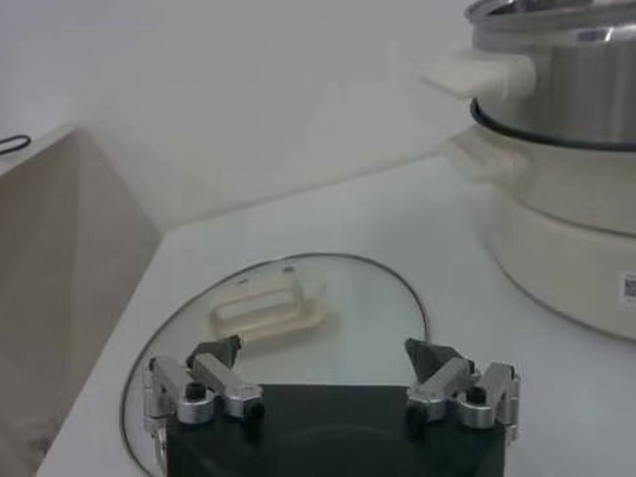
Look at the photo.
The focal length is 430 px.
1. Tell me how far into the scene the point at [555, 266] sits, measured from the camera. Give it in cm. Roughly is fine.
31cm.
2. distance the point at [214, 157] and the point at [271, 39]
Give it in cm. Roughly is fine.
19cm.
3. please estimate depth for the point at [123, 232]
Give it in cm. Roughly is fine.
69cm.
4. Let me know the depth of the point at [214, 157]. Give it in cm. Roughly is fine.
64cm.
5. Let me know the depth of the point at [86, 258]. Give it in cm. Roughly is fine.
71cm.
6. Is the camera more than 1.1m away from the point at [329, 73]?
No.
